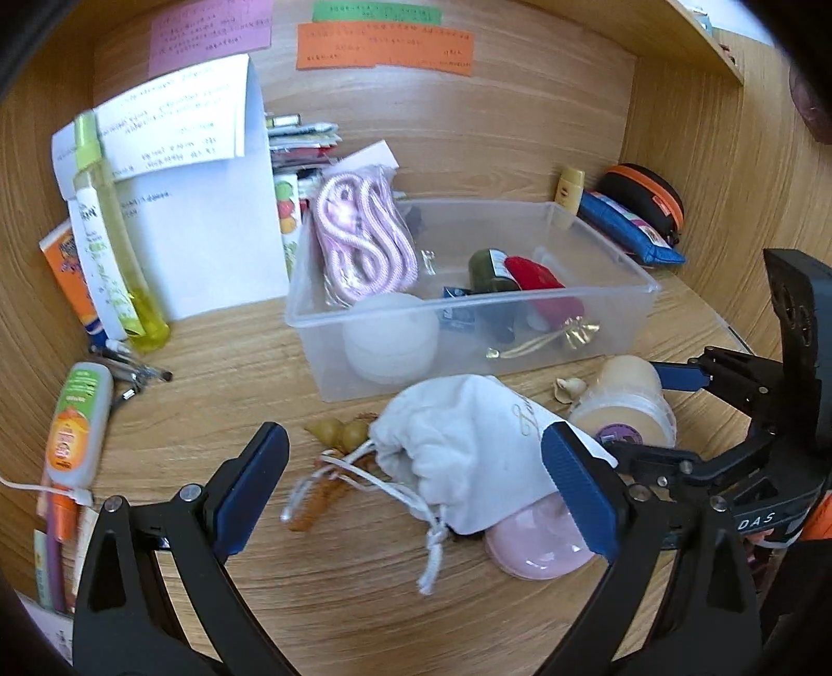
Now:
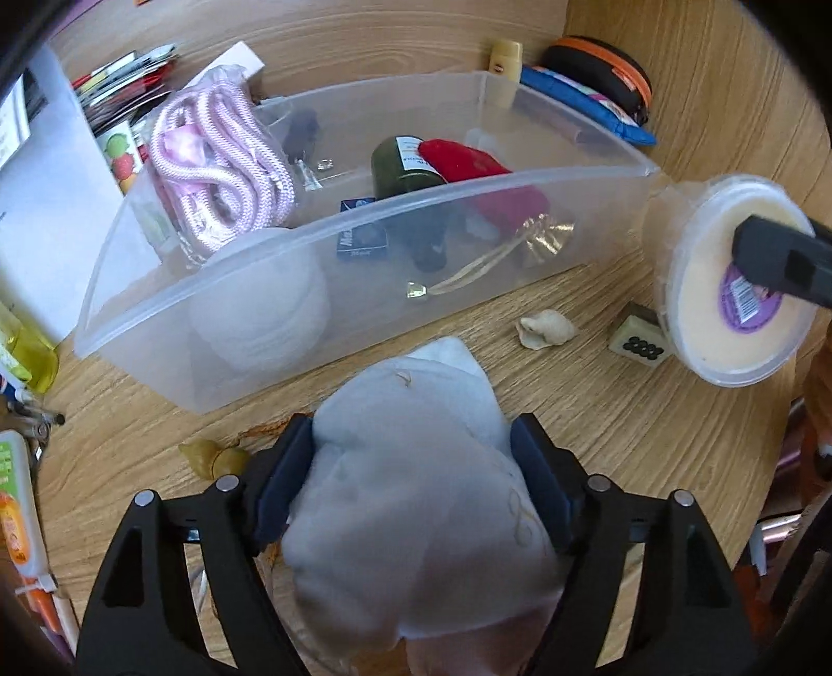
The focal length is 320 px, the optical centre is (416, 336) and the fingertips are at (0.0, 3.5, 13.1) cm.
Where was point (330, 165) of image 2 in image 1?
[433, 256]
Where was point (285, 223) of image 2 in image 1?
[408, 292]
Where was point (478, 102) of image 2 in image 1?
[546, 225]
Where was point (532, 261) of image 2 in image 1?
[568, 347]
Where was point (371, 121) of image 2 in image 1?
[468, 230]
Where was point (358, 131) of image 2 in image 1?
[454, 233]
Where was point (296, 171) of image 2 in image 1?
[420, 259]
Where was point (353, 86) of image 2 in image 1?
[460, 203]
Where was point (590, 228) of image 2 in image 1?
[610, 329]
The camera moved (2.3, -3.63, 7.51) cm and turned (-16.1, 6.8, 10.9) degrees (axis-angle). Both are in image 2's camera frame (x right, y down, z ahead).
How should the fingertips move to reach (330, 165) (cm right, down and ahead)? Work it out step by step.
Same point in image 1: (433, 256)
Lens distortion: too large to triangulate
Depth by eye ≈ 20.9 cm
Right of the camera ≈ -6.4 cm
Down from the camera ≈ -12.8 cm
Offset = (right, down, depth) − fingertips = (-6.4, -12.8, 20.9) − (0.0, 3.5, 13.1) = (-6.4, -16.3, 7.8) cm
Would closing now pinch that exact spot? no
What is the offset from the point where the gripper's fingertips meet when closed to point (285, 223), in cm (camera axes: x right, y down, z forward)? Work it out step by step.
Same point in image 1: (408, 292)
Lens distortion: too large to triangulate
Depth by eye ≈ 16.6 cm
Right of the camera ≈ -7.5 cm
Down from the camera ≈ -6.5 cm
Offset = (right, down, depth) − fingertips = (-7.5, -6.5, 16.6) − (0.0, 3.5, 13.1) = (-7.5, -10.0, 3.5) cm
Would closing now pinch that exact spot? no
